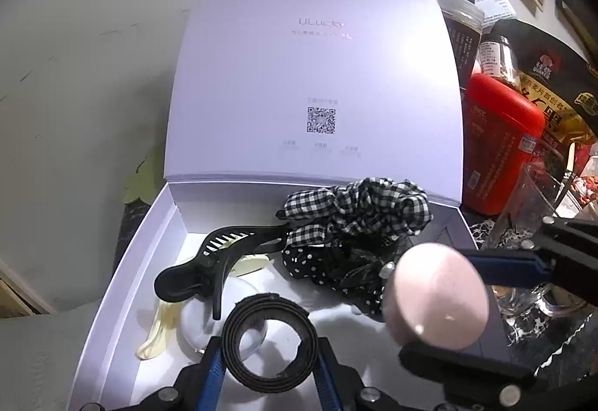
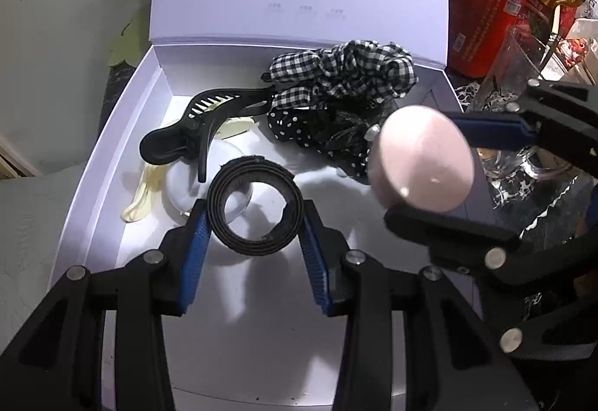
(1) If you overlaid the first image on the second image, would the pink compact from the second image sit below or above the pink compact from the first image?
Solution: above
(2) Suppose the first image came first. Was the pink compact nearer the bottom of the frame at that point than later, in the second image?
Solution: yes
